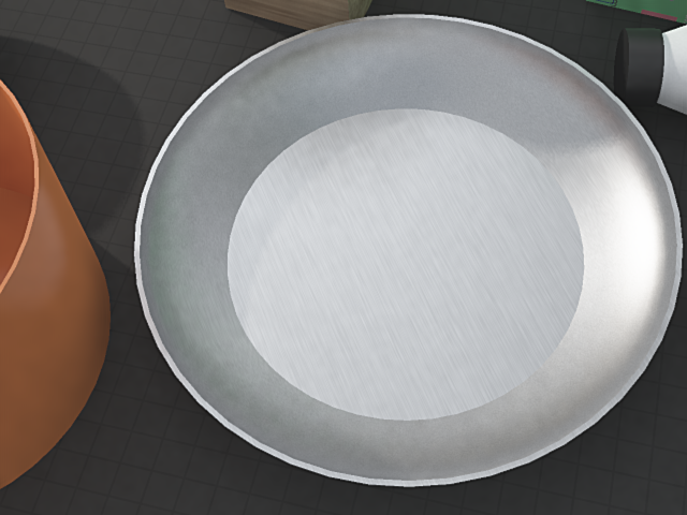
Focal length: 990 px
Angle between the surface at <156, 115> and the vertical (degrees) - 90°
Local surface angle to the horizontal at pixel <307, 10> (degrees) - 90°
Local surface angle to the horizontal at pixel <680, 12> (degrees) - 90°
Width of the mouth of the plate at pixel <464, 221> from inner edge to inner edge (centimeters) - 19 cm
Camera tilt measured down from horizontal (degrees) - 61°
